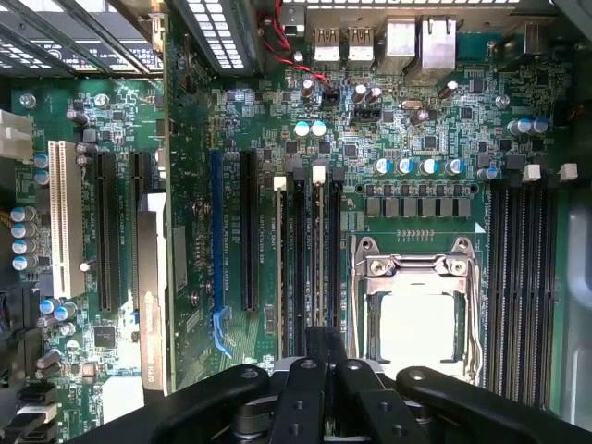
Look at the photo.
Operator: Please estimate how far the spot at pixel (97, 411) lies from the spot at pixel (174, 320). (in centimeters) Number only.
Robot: 12.5
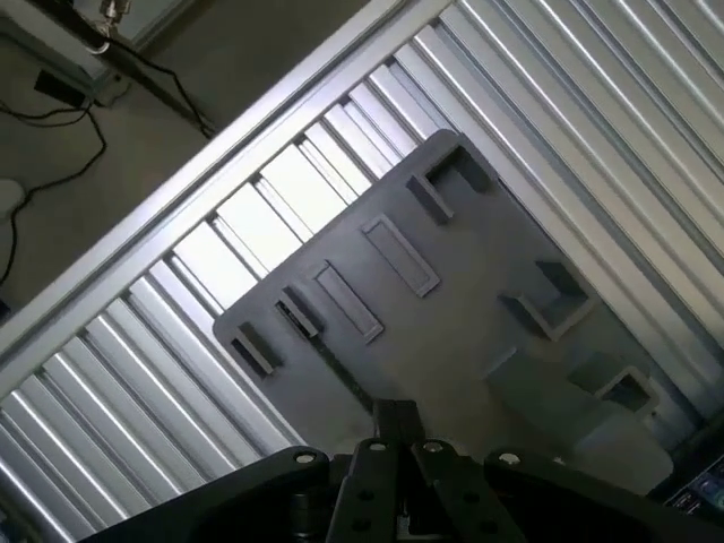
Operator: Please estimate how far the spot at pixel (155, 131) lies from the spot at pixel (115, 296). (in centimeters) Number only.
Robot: 105.2
